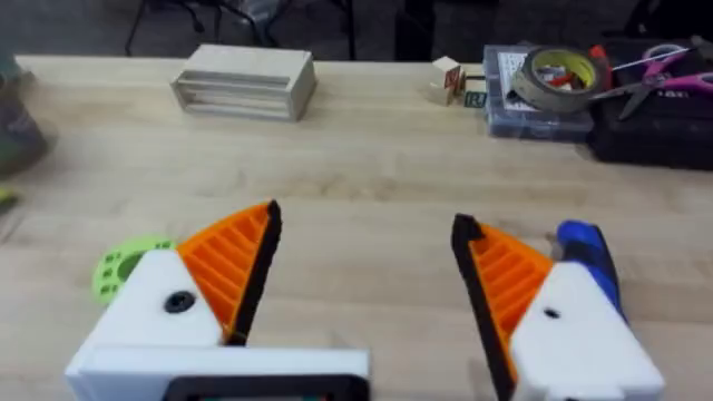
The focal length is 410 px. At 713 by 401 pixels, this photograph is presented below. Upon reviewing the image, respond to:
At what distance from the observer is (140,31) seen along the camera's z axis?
2.64 m

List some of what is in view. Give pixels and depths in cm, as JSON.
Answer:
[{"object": "green disc", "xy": [117, 266], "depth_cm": 42.1}, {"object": "blue screwdriver", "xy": [589, 256], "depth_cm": 39.5}]

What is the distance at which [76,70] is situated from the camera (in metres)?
0.71

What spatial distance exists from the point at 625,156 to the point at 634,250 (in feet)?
0.44

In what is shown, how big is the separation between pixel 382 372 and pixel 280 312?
11.5cm

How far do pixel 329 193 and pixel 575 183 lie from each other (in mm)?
304

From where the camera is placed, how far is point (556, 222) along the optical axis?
466 millimetres

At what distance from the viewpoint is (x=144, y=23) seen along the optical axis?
2.71 meters

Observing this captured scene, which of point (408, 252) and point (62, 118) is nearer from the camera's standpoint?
point (408, 252)

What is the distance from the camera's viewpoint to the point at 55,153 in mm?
570

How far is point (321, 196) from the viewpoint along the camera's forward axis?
1.647 ft

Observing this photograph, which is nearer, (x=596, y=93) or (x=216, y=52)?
(x=596, y=93)

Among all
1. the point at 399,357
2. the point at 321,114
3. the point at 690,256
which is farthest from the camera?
the point at 321,114

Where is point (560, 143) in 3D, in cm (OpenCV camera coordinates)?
(26.9, -6.9, 55.0)

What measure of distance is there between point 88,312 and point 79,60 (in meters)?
0.54

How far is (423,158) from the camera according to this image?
0.54m

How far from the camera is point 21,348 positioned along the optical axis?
389 millimetres

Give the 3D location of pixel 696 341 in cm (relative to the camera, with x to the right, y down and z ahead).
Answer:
(30.9, 13.6, 37.6)
